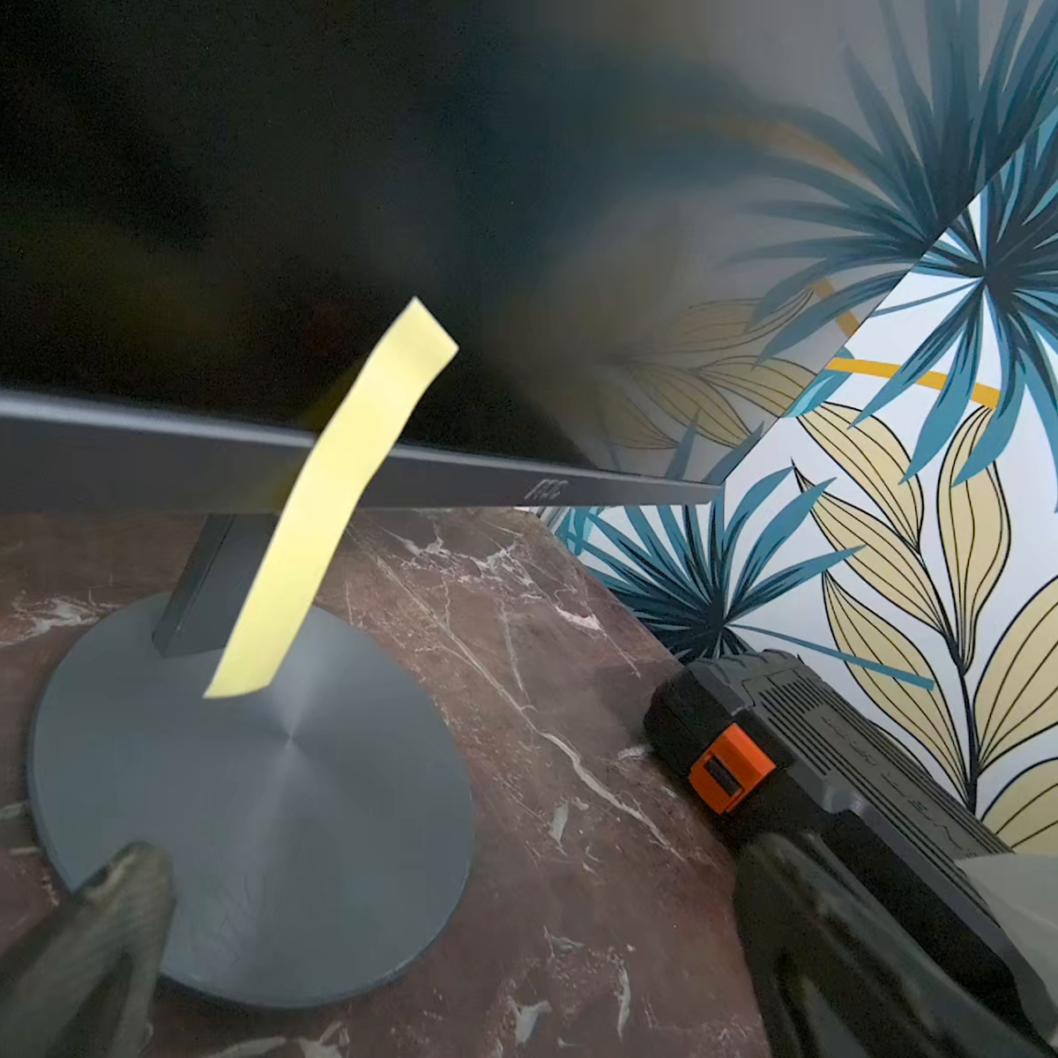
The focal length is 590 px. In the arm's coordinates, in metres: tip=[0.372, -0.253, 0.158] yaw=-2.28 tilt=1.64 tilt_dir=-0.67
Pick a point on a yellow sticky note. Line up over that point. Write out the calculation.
Yellow sticky note: pixel (415, 350)
Where the gripper would land: below the picture
Gap right in the picture ≈ -0.041 m
Gap up in the picture ≈ 0.042 m
Picture right, in the arm's axes = (cos(yaw), sin(yaw)) = (cos(-2.28), sin(-2.28)) = (-0.651, -0.759)
Picture up, in the arm's axes = (-sin(yaw), cos(yaw)) = (0.759, -0.651)
Move = gap right * picture right + gap up * picture up = -0.041 * (-0.651, -0.759) + 0.042 * (0.759, -0.651) = (0.059, 0.004) m
Goal = tip + move = (0.372, -0.253) + (0.059, 0.004) = (0.431, -0.249) m
Distance to move = sqrt(0.059^2 + 0.004^2) = 0.059 m
Already lined up (within 0.02 m)? 0.059 >= 0.02, so no
